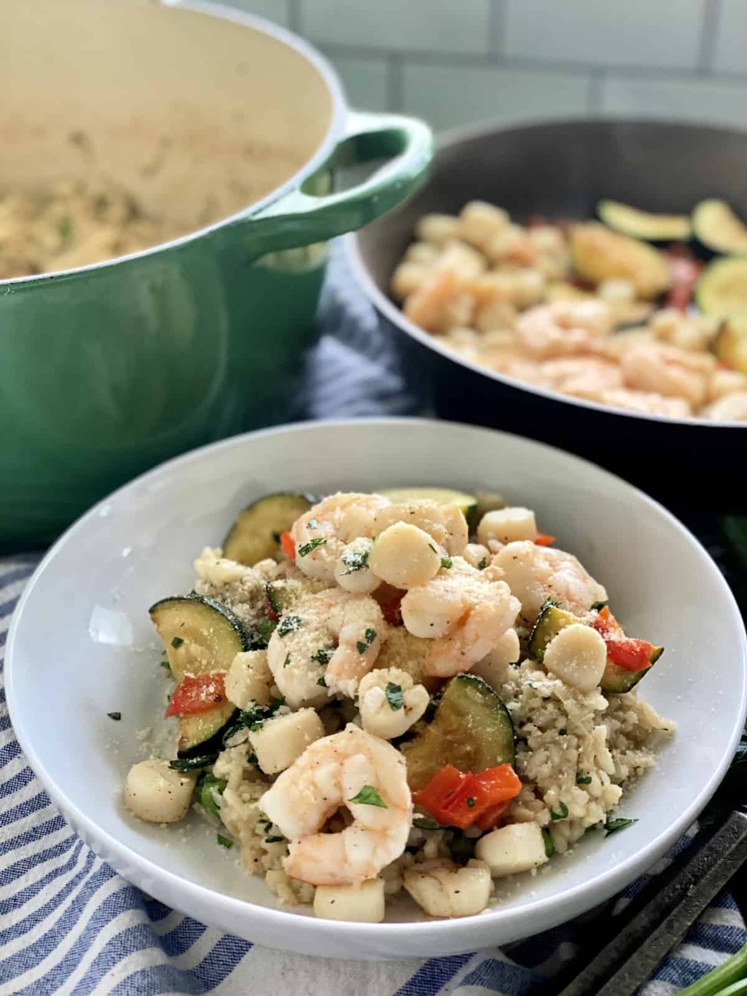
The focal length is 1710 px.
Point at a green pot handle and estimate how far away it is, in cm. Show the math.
Position in the image: (353, 200)
Edge pixels: (248, 252), (429, 129)
Apparent size = √((429 - 248)² + (252 - 129)²) = 219 px
True size ≈ 8.2 cm
Distance = focal length · true size / apparent size = 1710 · 8.2 / 219 = 64.0 cm
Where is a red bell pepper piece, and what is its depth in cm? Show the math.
Position in the image: (467, 795)
Edge pixels: (416, 804), (520, 785)
Apparent size = √((520 - 416)² + (804 - 785)²) = 106 px
True size ≈ 3.2 cm
Distance = focal length · true size / apparent size = 1710 · 3.2 / 106 = 51.6 cm
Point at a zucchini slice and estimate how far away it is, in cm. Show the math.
Position in the image: (199, 655)
Edge pixels: (193, 595), (203, 748)
Apparent size = √((203 - 193)² + (748 - 595)²) = 153 px
True size ≈ 5.1 cm
Distance = focal length · true size / apparent size = 1710 · 5.1 / 153 = 57.0 cm
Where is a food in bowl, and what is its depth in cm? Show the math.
Position in the image: (396, 700)
Edge pixels: (172, 695), (670, 723)
Apparent size = √((670 - 172)² + (723 - 695)²) = 499 px
True size ≈ 15.6 cm
Distance = focal length · true size / apparent size = 1710 · 15.6 / 499 = 53.5 cm
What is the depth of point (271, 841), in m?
0.52
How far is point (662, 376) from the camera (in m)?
0.71
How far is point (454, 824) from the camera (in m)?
0.52
